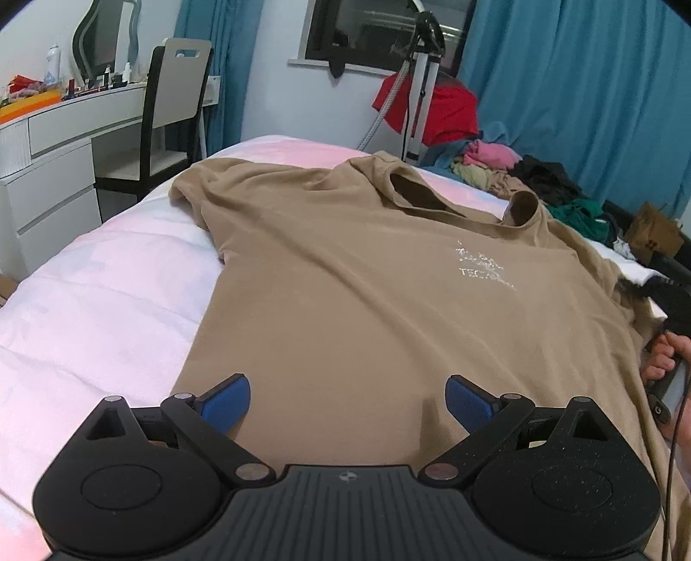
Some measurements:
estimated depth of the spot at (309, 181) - 13 inches.
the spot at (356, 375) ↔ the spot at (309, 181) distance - 10 inches.
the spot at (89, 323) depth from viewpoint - 6 inches.
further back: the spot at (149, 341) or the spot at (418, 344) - The spot at (418, 344).
